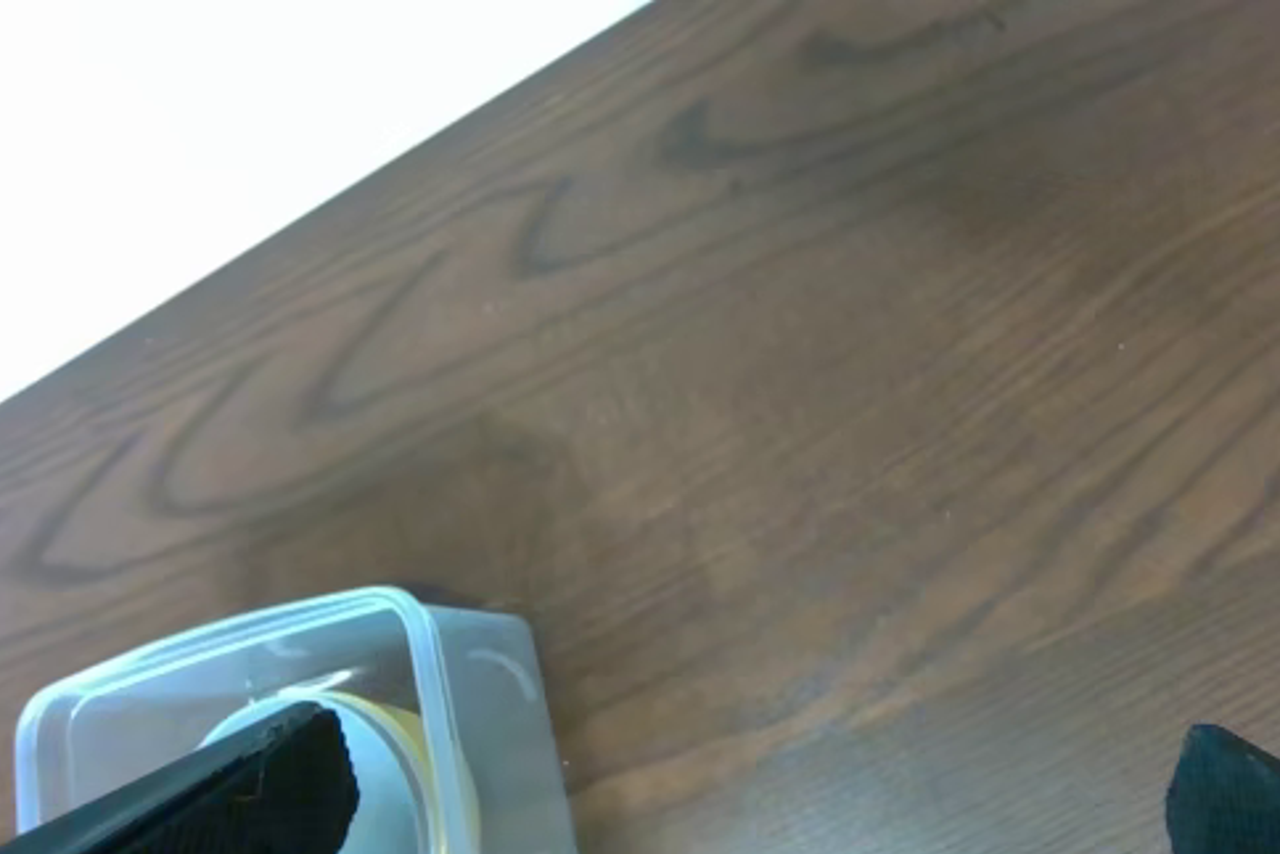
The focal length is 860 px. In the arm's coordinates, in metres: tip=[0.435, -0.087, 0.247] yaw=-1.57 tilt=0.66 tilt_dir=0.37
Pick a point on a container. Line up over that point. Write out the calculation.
Container: pixel (424, 670)
Going straight down, the gripper lands at: (929, 676)
Offset right in the picture ≈ -0.159 m
Offset up in the picture ≈ 0.004 m
Picture right, in the arm's axes = (cos(yaw), sin(yaw)) = (cos(-1.57), sin(-1.57)) = (0.001, -1.000)
Picture up, in the arm's axes = (-sin(yaw), cos(yaw)) = (1.000, 0.001)
Move = offset right · picture right + offset up · picture up = -0.159 · (0.001, -1.000) + 0.004 · (1.000, 0.001) = (0.004, 0.159) m
New position = tip + move = (0.435, -0.087) + (0.004, 0.159) = (0.439, 0.072) m
Length of the move = √(0.004² + 0.159²) = 0.159 m
Already lined up (within 0.02 m)? 0.159 ≥ 0.02, so no
